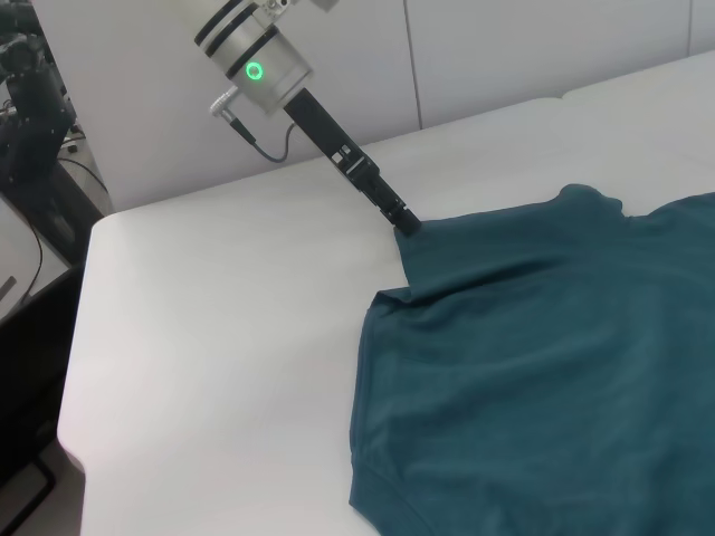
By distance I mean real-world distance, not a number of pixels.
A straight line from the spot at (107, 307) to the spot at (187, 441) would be 22.3 centimeters long.
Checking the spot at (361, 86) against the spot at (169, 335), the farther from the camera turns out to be the spot at (361, 86).
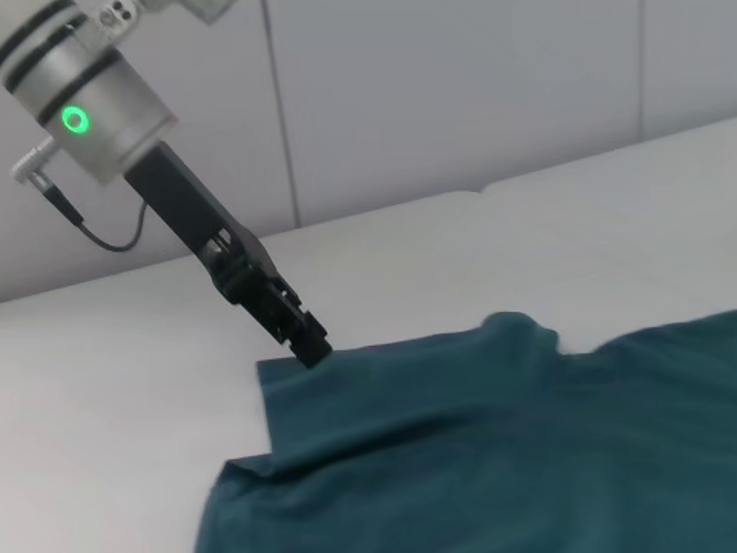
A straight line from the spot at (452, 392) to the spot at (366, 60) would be 38.9 centimeters long.
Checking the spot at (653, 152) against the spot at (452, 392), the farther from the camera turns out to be the spot at (653, 152).
